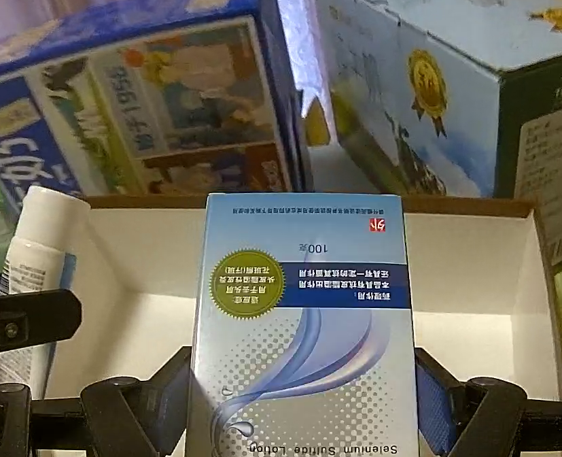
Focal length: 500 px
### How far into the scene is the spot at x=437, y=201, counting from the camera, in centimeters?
About 29.8 cm

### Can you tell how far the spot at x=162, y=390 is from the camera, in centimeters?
About 10.7 cm

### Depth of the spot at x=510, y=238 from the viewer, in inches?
About 11.8 in

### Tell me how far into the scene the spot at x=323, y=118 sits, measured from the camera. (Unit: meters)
About 0.693 m

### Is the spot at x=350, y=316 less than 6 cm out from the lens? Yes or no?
No

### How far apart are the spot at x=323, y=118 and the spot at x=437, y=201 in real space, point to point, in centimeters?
About 41.8 cm

